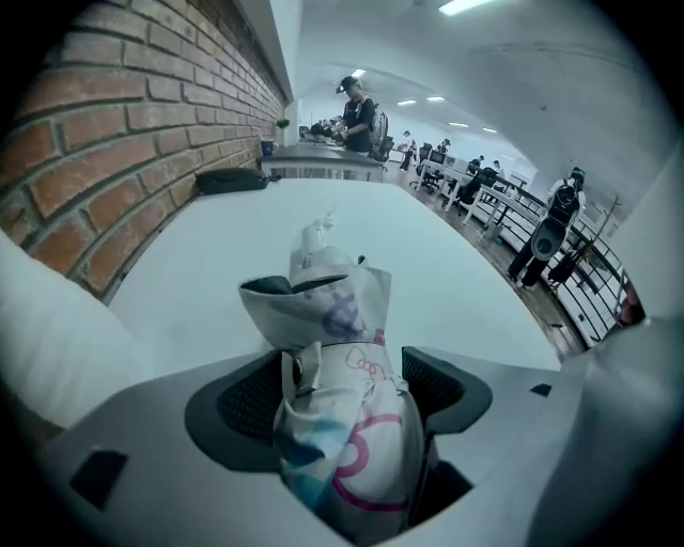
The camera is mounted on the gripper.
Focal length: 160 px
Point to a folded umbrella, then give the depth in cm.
[336, 319], 6.8 cm
